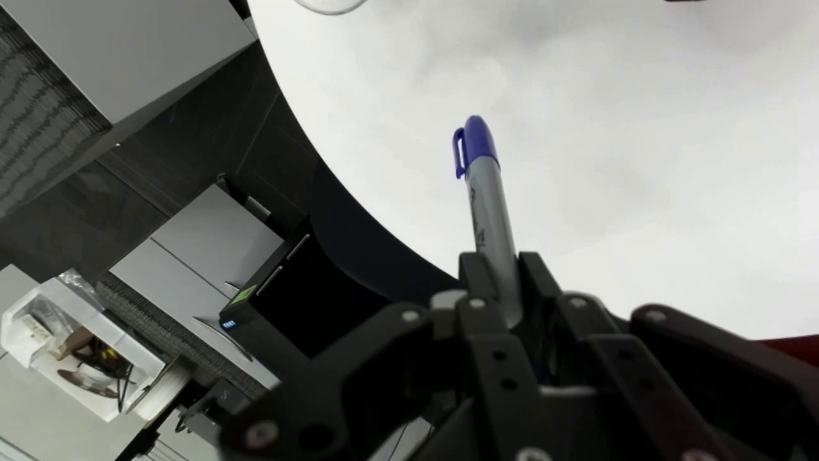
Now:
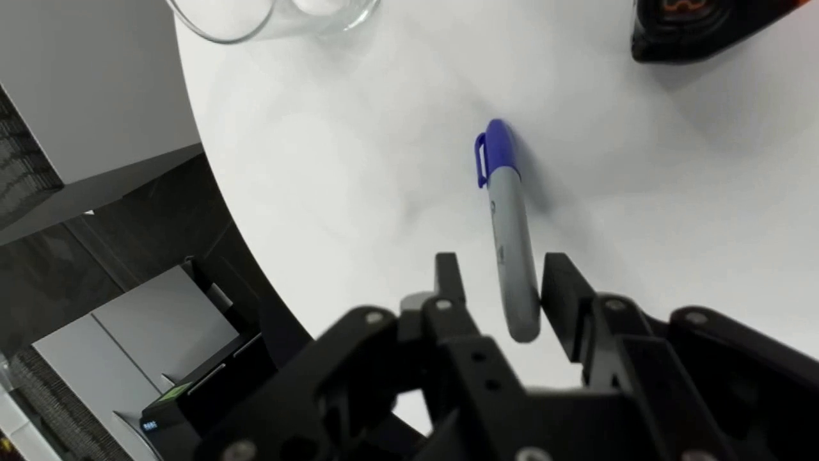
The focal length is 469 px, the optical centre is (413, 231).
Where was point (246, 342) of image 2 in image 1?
[295, 245]
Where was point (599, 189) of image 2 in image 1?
[633, 89]
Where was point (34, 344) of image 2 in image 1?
[111, 270]
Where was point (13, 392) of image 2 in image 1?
[104, 311]
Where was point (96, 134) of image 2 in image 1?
[126, 70]
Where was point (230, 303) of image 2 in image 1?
[268, 213]
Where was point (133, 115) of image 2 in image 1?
[152, 45]
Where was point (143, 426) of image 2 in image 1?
[223, 326]
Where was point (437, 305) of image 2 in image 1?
on the gripper
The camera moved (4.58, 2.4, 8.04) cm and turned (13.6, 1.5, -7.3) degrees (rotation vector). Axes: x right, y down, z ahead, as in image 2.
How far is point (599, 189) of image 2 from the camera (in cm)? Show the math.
Match in image 1: (633, 89)
Lens distortion: small
With the camera's turn undone = (633, 89) rotated by (-13.6, -1.5, 7.3) degrees = (619, 232)
Disparity in y = 232 - 189 = 43 px
Pixels from centre = 232 - 231 = 1 px
Depth = (focal length · move down - pixels from centre · move ahead) / disparity = (469 · 2.4 - 1 · 8.04) / 43 = (1125.6 - 8.04) / 43 = 1117.56 / 43 = 26.0 cm
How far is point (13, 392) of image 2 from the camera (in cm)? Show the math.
Match in image 1: (104, 311)
Lens distortion: small
With the camera's turn undone = (104, 311) rotated by (-13.6, -1.5, 7.3) degrees = (50, 389)
Disparity in x = 50 - 13 = 37 px
Pixels from centre = 50 - 413 = -363 px
Depth = (focal length · move right - pixels from centre · move ahead) / disparity = (469 · 4.58 - (-363) · 8.04) / 37 = (2148.02 - (-2918.52)) / 37 = 5066.54 / 37 = 136.9 cm
